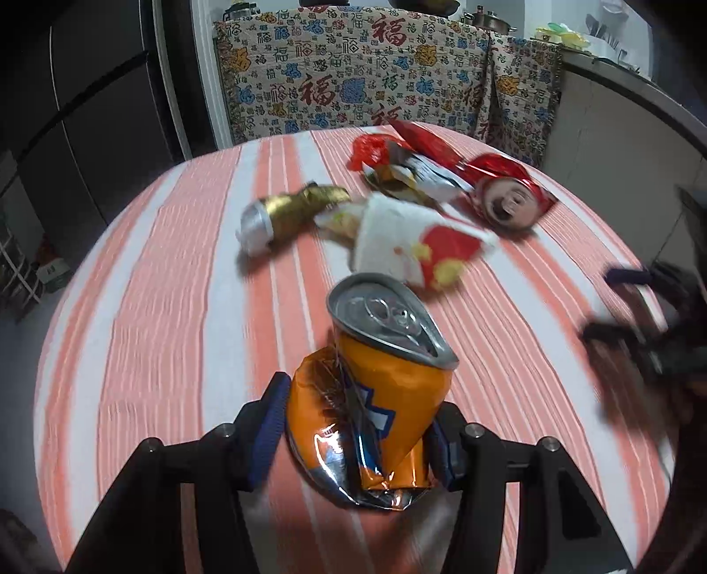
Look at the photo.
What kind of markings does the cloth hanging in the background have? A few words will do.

Chinese characters and small colourful figures

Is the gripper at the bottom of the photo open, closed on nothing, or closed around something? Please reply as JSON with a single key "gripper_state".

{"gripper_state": "closed around something"}

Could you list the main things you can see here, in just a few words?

Crushed cans, crumpled packaging, striped tablecloth, patterned cloth, gripper

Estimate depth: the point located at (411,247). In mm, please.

150 mm

